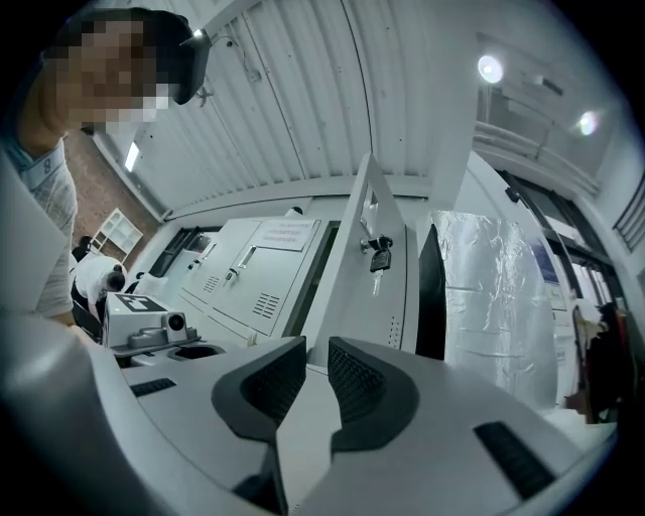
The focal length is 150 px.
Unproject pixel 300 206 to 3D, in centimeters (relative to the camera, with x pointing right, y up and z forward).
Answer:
(-17.4, 57.6, 147.1)

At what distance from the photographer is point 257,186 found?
1821mm

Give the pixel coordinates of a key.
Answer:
(378, 261)

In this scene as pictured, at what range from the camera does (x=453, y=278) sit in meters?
0.331

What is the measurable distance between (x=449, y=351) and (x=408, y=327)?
12.5cm

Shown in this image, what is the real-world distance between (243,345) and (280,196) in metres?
1.590

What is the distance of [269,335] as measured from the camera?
34.5cm

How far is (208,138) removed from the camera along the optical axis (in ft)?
4.280

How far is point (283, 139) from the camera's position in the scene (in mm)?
1222

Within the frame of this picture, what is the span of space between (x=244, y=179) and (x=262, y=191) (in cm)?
35.5

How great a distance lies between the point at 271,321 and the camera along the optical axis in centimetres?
36.5

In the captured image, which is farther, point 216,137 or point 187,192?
point 187,192

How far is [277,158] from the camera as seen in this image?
1.416m

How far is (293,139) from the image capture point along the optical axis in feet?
3.934

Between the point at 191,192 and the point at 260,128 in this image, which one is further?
the point at 191,192

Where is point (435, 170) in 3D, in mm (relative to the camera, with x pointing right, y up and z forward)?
(865, 680, 852)

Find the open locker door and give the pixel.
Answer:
(388, 303)

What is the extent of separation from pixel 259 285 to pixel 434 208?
4.512 feet
